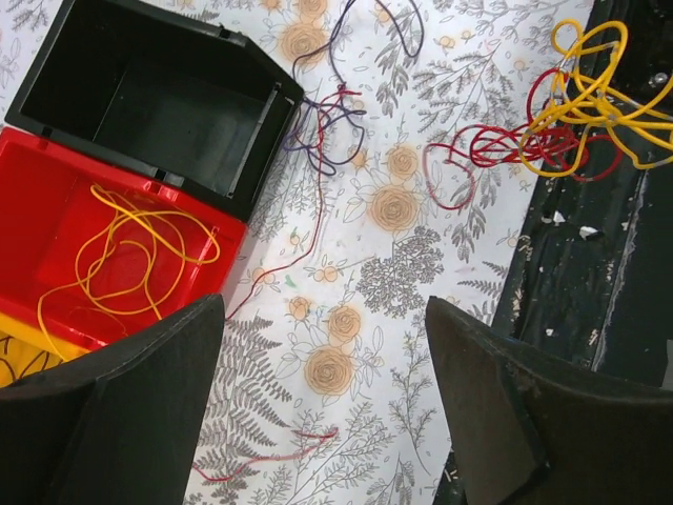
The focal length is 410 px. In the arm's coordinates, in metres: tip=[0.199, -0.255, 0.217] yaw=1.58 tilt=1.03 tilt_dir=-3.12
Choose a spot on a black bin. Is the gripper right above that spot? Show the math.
Black bin: pixel (169, 97)
Where the gripper would land: (332, 313)
Gap right in the picture ≈ -0.147 m
Gap up in the picture ≈ 0.190 m
Picture right, in the arm's axes = (cos(yaw), sin(yaw)) = (cos(1.58), sin(1.58)) = (-0.009, 1.000)
Picture up, in the arm's axes = (-sin(yaw), cos(yaw)) = (-1.000, -0.009)
Move = gap right × picture right + gap up × picture up = -0.147 × (-0.009, 1.000) + 0.190 × (-1.000, -0.009) = (-0.189, -0.149) m
Target = tip + move = (0.199, -0.255) + (-0.189, -0.149) = (0.010, -0.404) m
Length of the move = √((-0.189)² + (-0.149)²) = 0.241 m
Lined up (within 0.02 m)? 0.241 ≥ 0.02, so no
